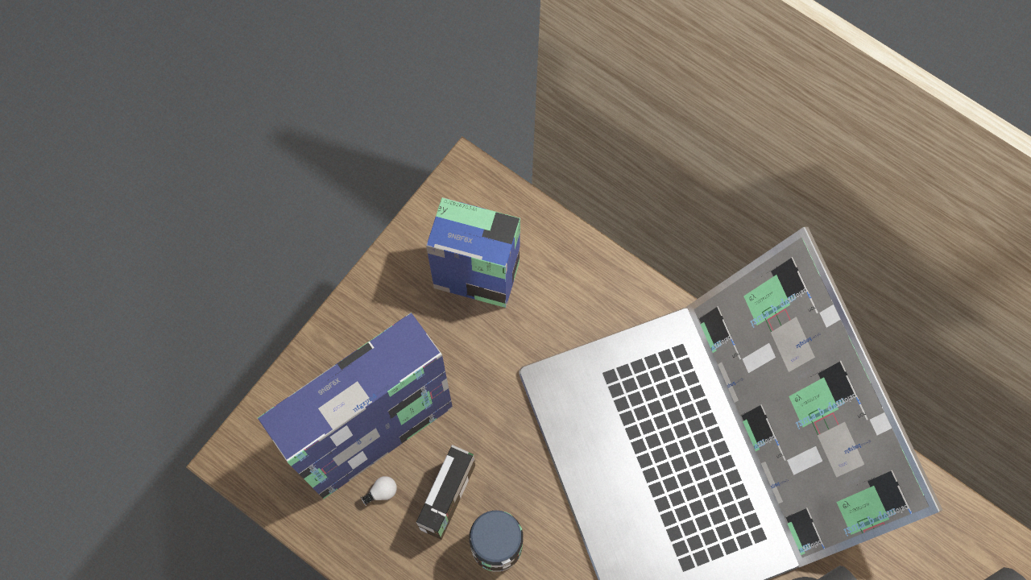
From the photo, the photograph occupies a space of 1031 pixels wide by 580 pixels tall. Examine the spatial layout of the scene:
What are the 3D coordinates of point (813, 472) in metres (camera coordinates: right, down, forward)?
(0.352, 0.215, 1.456)

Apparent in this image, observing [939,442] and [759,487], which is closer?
[759,487]

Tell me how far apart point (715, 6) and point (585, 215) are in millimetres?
837

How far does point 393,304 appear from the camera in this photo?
5.243 ft

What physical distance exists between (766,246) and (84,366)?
1264mm

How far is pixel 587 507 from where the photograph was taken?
1.51 metres

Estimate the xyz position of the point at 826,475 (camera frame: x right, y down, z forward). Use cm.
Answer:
(36.3, 21.7, 144.3)

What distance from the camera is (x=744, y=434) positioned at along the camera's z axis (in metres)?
1.53

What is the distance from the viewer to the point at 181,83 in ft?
8.02

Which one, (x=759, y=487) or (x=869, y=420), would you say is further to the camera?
(x=759, y=487)

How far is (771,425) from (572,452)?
0.24 m

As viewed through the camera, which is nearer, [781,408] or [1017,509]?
[781,408]

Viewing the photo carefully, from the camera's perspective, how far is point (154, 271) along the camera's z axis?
7.626 ft

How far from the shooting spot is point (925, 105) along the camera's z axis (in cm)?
128.3

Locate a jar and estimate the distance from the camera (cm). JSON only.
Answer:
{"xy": [496, 540], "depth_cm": 139.9}

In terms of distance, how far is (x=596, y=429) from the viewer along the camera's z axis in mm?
1537

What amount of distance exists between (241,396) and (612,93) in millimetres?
949

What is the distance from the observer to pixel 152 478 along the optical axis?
220.5cm
